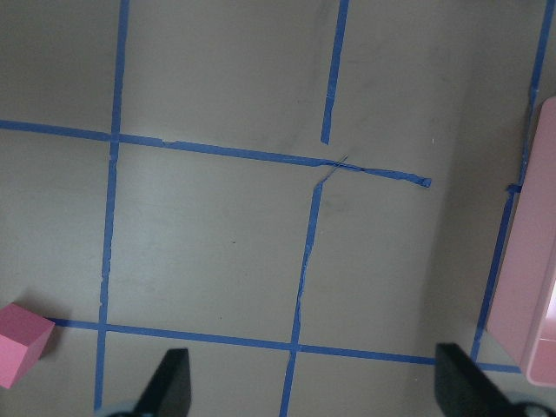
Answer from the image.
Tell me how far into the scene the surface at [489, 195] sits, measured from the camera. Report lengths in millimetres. around 492 millimetres
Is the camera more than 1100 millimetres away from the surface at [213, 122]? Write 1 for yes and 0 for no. 0
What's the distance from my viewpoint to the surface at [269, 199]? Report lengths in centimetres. around 48.6 centimetres
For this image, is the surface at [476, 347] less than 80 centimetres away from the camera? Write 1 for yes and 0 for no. 1
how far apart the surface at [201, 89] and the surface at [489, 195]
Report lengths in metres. around 0.368 metres
